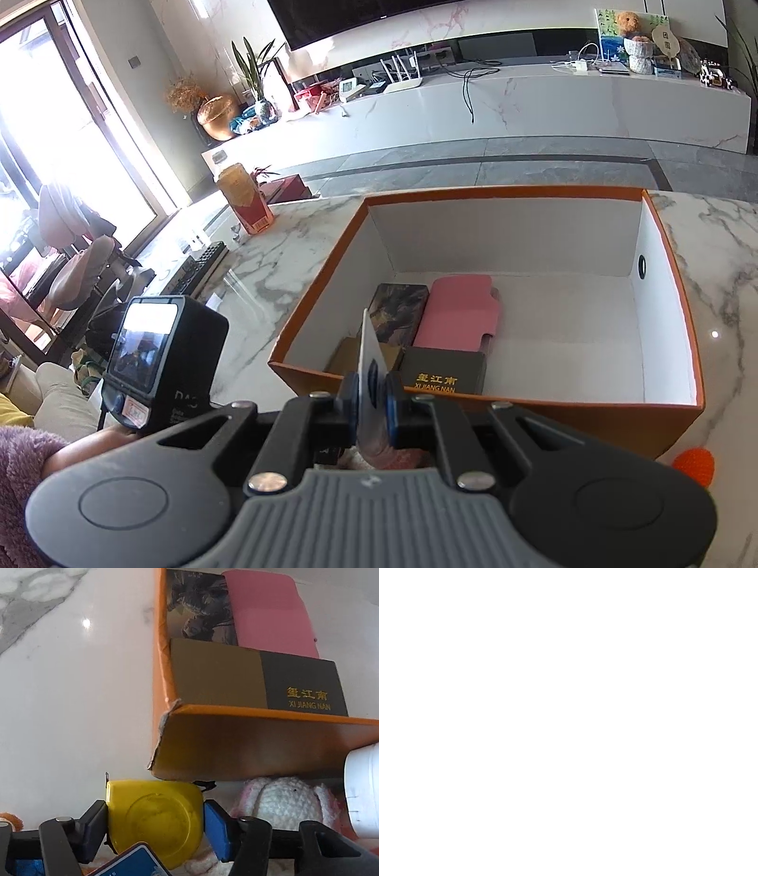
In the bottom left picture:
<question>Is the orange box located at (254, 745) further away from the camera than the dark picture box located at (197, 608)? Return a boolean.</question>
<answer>false</answer>
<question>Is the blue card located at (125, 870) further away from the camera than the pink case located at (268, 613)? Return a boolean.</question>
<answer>false</answer>
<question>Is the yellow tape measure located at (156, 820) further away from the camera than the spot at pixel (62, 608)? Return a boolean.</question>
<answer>false</answer>
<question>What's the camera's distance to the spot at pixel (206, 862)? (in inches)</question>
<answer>I'd estimate 5.7 inches.</answer>
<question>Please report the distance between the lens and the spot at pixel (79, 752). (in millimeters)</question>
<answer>That's 171 millimeters.</answer>
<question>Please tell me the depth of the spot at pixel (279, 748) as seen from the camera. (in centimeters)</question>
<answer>10.8 centimeters, roughly.</answer>
